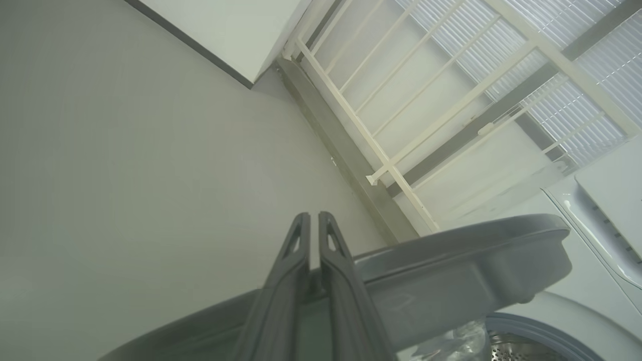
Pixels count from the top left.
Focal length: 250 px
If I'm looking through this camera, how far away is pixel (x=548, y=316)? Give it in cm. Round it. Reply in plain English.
The distance between the lens and pixel (x=548, y=316) is 38 cm.
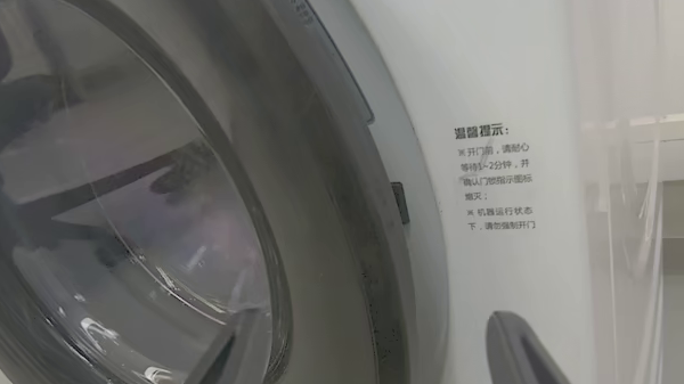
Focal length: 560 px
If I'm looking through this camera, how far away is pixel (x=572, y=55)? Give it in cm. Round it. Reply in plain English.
The distance between the lens and pixel (x=572, y=55) is 21 cm.
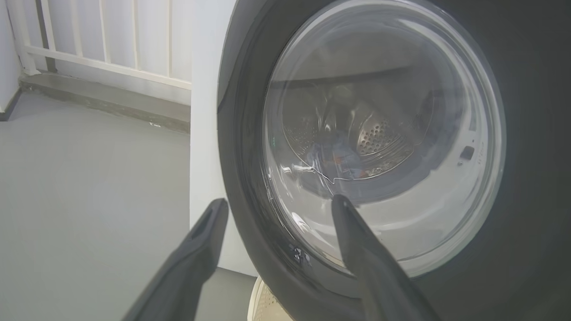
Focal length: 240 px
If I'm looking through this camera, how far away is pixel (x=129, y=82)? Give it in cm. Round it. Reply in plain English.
The distance between the lens and pixel (x=129, y=82) is 132 cm.
